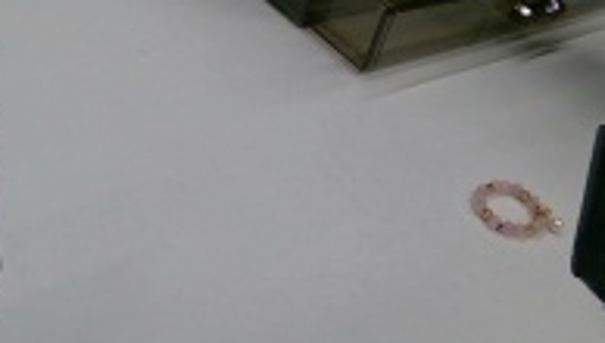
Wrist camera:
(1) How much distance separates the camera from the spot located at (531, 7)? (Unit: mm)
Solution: It's about 362 mm away.
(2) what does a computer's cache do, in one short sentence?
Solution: it keeps often-used data close at hand so it can be fetched faster.
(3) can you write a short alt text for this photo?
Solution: a small pink beaded loop with gold-toned accents lies on a plain pale surface near a see-through container.
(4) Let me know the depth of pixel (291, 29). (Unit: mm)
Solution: Looks like 316 mm.
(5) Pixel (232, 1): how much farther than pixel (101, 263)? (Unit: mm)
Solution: 132 mm.
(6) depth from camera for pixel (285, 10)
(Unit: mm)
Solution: Somewhere near 320 mm.
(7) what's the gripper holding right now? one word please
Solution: nothing
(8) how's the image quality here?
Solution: it's fairly blurry and low-res, with dull, dim lighting.
